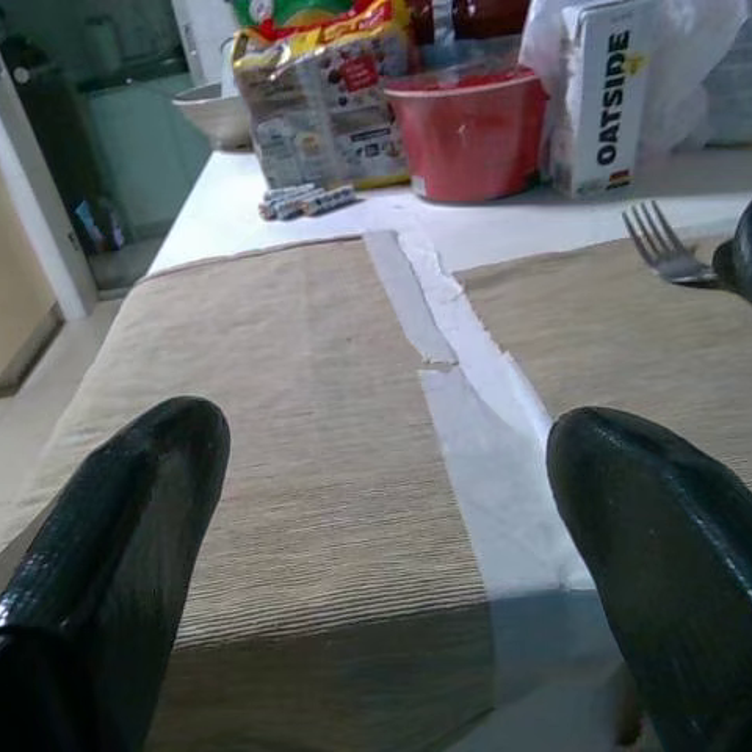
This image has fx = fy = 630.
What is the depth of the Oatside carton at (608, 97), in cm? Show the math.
Physical size ≈ 5.4 cm
Edge pixels: (561, 93), (644, 101)
Size in the image = √((644 − 561)² + (101 − 93)²) = 83 px
Depth = focal length × physical size ÷ size in the image = 630 × 5.4 ÷ 83 = 41.0 cm
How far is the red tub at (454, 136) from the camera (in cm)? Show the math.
Physical size ≈ 9.9 cm
Edge pixels: (405, 146), (542, 121)
Size in the image = √((542 − 405)² + (146 − 121)²) = 139 px
Depth = focal length × physical size ÷ size in the image = 630 × 9.9 ÷ 139 = 44.9 cm
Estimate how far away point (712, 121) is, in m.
0.465
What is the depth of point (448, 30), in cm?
52.2
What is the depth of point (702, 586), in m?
0.066
